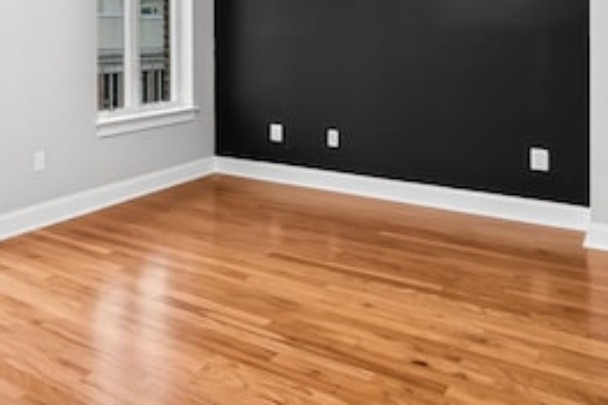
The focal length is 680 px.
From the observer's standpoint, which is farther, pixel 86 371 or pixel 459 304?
pixel 459 304

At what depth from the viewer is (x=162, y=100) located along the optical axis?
18.7 feet

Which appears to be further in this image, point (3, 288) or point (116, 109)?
point (116, 109)

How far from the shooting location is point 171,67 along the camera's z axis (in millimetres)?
5728

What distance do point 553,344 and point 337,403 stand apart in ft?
3.52

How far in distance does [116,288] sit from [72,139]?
1.58m

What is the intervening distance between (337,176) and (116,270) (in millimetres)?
2521

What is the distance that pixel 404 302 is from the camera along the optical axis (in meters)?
3.42

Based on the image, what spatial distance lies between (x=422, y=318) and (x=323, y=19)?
9.86 ft

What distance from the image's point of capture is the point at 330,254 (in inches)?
160

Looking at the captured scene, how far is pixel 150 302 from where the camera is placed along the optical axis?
316 cm

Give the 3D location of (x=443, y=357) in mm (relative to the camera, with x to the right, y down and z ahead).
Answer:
(476, 560, 2868)

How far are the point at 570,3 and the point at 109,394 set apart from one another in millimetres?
3854

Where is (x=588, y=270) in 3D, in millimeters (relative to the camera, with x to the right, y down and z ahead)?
(1398, 312, 4094)

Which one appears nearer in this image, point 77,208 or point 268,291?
point 268,291

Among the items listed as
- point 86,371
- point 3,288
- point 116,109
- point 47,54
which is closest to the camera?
point 86,371

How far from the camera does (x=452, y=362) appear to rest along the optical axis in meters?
2.84

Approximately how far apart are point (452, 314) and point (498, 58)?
7.62 feet

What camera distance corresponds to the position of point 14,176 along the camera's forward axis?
13.1 feet

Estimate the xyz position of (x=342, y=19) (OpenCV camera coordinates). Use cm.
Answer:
(28, -145, 544)

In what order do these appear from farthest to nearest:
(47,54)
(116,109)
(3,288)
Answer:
(116,109) > (47,54) > (3,288)

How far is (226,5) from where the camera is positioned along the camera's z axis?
5.89 m

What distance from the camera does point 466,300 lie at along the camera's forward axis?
352 centimetres
